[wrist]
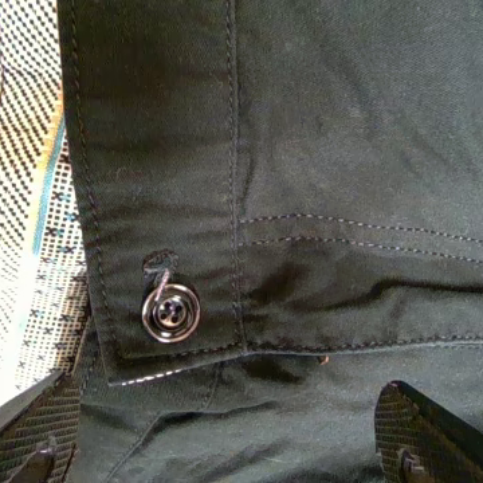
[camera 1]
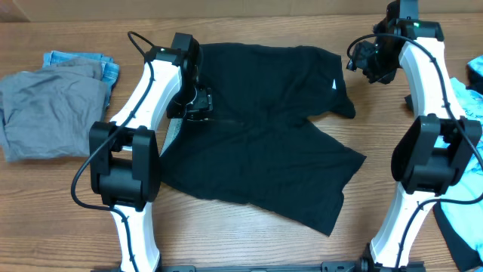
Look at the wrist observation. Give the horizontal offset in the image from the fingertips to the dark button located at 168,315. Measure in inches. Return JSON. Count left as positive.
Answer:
{"left_in": 0.7}
